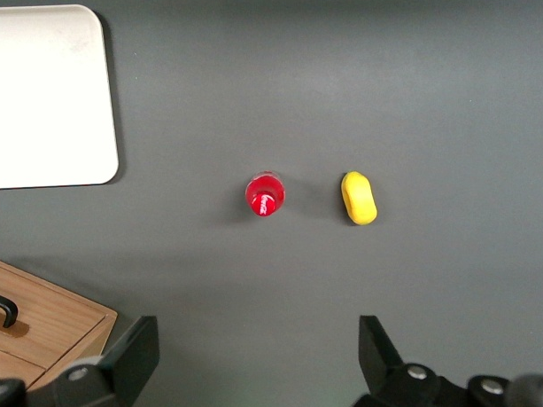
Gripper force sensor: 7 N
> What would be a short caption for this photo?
Small objects on a grey surface
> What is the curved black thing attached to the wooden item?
A handle
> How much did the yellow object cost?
The photo doesn't show what the yellow object cost, so I can't tell.
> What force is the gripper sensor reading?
The gripper force sensor reads 7 N.
> From the viewpoint of this shot, is the point at <265, 194> under 25 centimeters away? Format: JSON
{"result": false}
